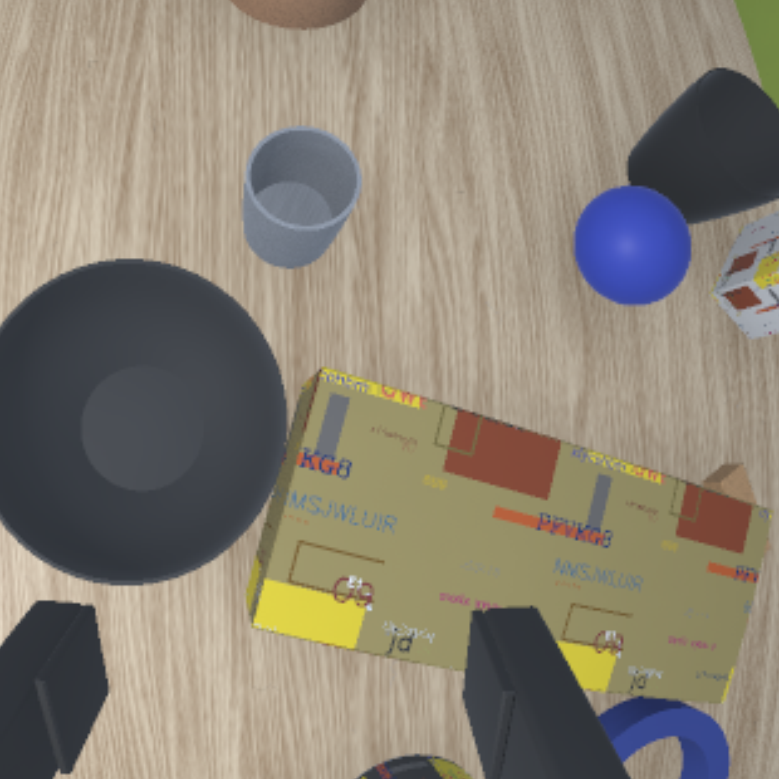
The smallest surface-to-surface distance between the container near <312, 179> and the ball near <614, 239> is 4.2 inches.
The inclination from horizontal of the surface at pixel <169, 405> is 0 deg.
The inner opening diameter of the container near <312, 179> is 1.5 inches.
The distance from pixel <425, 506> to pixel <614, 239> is 5.6 inches.
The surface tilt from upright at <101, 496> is 47 deg.
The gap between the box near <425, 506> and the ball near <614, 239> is 3.0 inches.
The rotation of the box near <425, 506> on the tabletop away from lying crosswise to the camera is 15 deg.
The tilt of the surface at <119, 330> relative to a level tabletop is 50 deg.
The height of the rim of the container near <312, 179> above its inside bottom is 1.8 inches.
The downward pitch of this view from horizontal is 74 deg.
